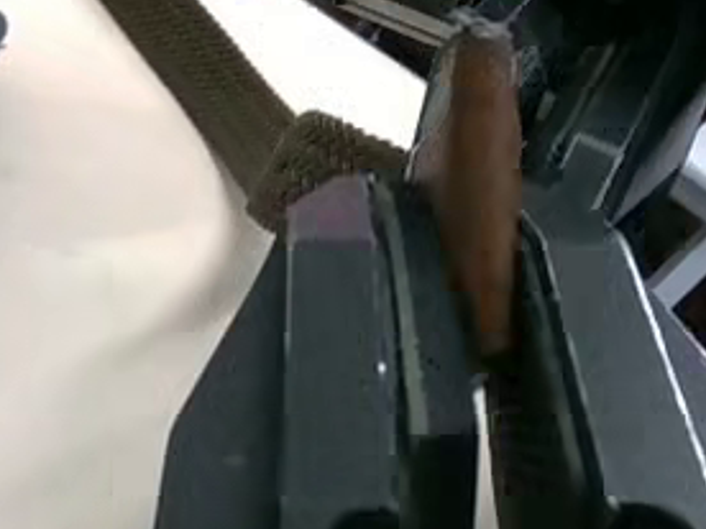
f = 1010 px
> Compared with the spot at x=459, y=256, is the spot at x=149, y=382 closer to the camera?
No
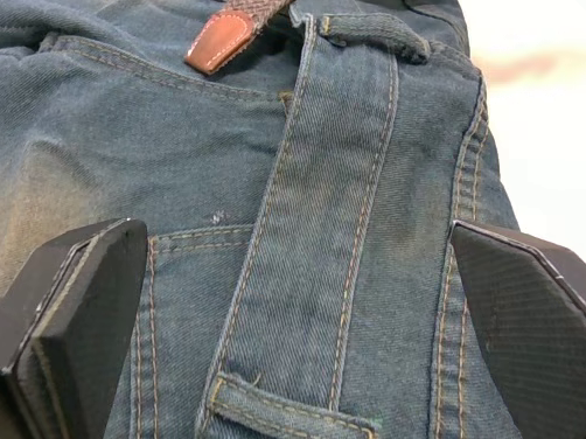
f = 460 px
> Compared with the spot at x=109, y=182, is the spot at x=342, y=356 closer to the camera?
Yes
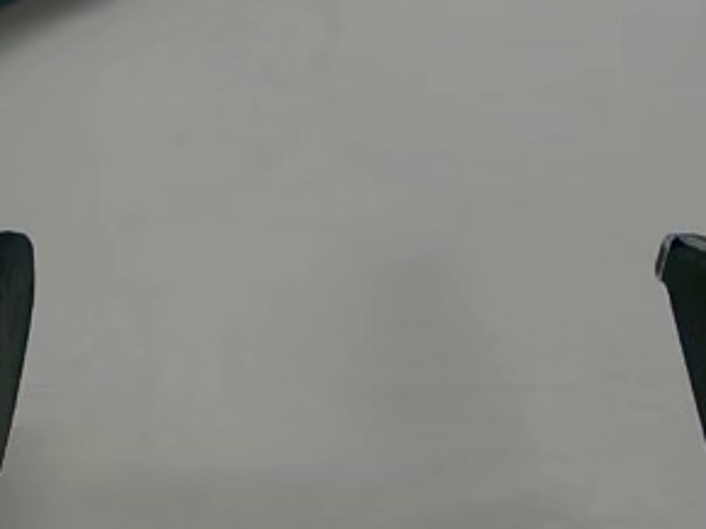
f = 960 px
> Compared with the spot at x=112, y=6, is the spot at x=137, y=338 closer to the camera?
Yes
